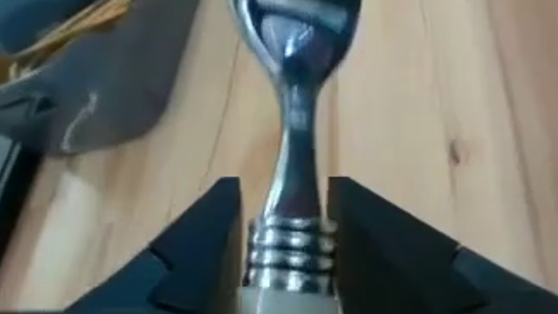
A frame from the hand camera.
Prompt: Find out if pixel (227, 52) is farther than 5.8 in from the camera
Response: Yes

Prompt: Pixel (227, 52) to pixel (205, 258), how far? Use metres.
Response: Approximately 0.289 m

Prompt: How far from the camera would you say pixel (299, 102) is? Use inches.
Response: Approximately 4.1 in

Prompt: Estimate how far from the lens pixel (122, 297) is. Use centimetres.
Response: Approximately 6.2 cm

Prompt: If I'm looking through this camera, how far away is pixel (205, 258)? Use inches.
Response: Approximately 2.8 in

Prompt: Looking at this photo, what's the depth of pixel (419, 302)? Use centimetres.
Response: Approximately 6.8 cm

